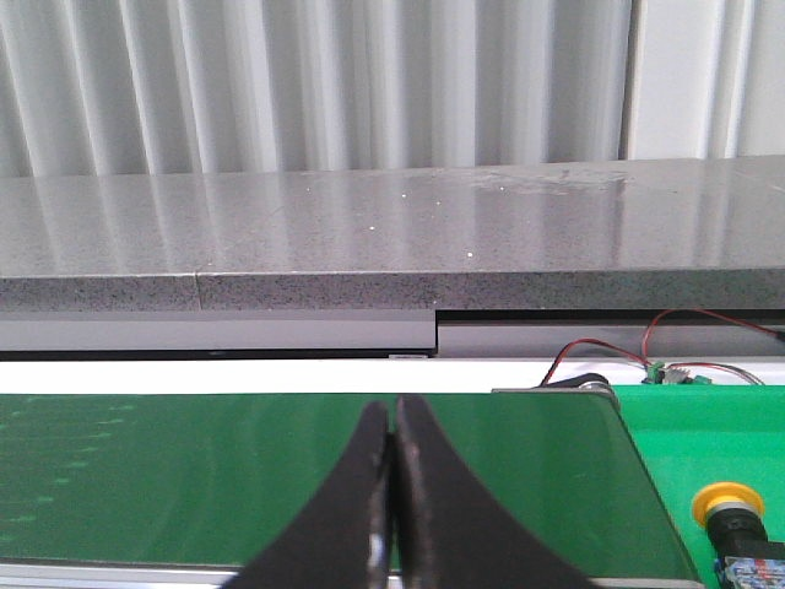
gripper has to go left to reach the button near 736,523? Nope
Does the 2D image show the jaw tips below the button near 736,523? Nope.
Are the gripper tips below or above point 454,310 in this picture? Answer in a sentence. In the picture, the gripper tips are below point 454,310.
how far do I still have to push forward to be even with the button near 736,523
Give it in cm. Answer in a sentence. The forward distance from the fingertips along the approach axis to the button near 736,523 is 16.7 centimeters.
